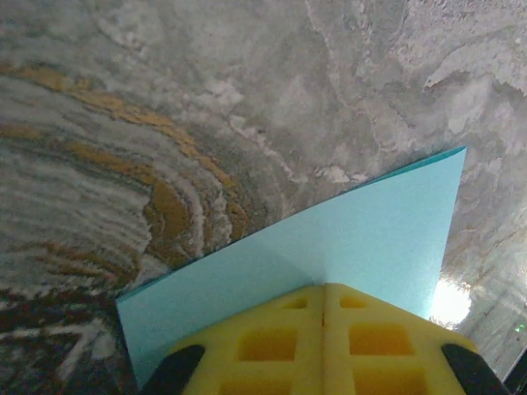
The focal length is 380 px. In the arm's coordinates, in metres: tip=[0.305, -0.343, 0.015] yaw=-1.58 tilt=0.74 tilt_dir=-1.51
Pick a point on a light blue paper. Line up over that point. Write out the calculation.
Light blue paper: at (373, 239)
Going straight down, the gripper lands at: (317, 304)
Offset right in the image ≈ 0.018 m
Offset up in the image ≈ 0.012 m
Image right, in the arm's axes = (cos(yaw), sin(yaw)) = (cos(-1.58), sin(-1.58)) = (-0.009, -1.000)
Image up, in the arm's axes = (-sin(yaw), cos(yaw)) = (1.000, -0.009)
Move = offset right × image right + offset up × image up = 0.018 × (-0.009, -1.000) + 0.012 × (1.000, -0.009) = (0.012, -0.018) m
Target = tip + move = (0.305, -0.343) + (0.012, -0.018) = (0.317, -0.361) m
Distance to move = √(0.012² + (-0.018)²) = 0.022 m
Already lined up (within 0.02 m)? 0.022 ≥ 0.02, so no
